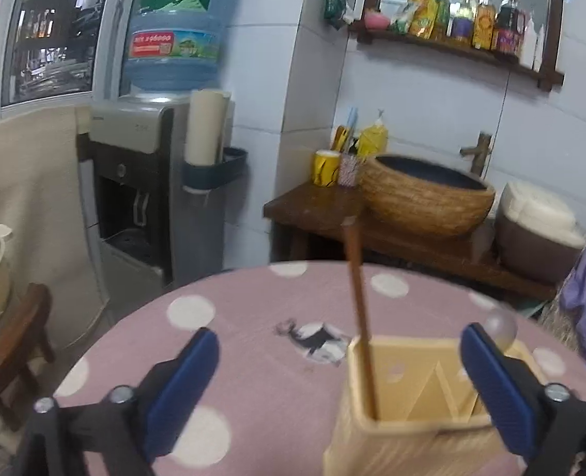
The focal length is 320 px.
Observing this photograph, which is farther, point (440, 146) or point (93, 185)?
point (440, 146)

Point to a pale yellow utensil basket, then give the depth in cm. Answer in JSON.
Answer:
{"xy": [390, 461], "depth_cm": 16.2}

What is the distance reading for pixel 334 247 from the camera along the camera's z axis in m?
0.894

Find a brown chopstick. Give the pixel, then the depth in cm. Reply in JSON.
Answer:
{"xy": [362, 316], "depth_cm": 18.5}

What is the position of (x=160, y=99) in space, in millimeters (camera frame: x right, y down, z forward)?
(-331, -331, 672)

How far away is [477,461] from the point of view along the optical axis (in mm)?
173

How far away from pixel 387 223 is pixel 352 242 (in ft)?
2.183

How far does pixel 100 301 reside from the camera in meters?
0.959

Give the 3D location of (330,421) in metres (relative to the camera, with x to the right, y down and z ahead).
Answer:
(0.034, 0.195, 0.295)

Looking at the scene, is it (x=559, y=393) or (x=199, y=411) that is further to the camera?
(x=199, y=411)

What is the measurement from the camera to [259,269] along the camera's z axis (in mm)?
551

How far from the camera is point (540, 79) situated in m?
0.707

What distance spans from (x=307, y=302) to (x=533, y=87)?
1.050m

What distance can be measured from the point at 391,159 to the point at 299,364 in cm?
76.2

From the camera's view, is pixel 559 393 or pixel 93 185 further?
pixel 93 185

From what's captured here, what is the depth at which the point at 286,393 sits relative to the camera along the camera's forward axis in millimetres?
327

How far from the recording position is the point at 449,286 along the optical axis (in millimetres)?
553

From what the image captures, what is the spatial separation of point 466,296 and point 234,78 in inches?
31.77

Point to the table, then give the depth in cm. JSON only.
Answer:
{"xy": [235, 347], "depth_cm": 38.3}

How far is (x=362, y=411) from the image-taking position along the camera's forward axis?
0.488 ft
